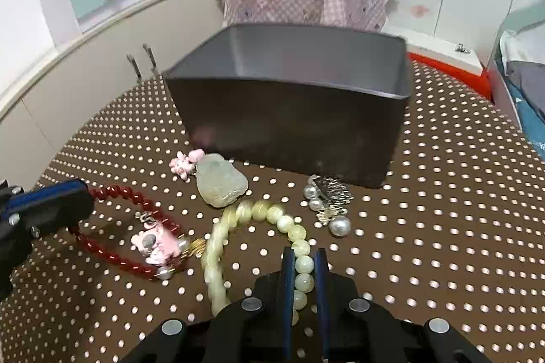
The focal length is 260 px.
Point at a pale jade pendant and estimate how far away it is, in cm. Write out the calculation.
Pixel: (220, 182)
Endpoints: (201, 196), (233, 165)
Apparent size = √((233 − 201)² + (196 − 165)²) = 45 px
Actual size ≈ 2.9 cm
Distance = focal length × actual size / apparent size = 260 × 2.9 / 45 = 16.8 cm
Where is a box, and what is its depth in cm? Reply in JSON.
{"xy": [295, 102], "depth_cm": 12.4}
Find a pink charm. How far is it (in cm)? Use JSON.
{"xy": [157, 243], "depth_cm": 13.6}
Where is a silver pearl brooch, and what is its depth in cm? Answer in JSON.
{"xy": [331, 199], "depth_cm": 15.3}
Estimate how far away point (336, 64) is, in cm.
19.0
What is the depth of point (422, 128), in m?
0.195
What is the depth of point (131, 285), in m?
0.123
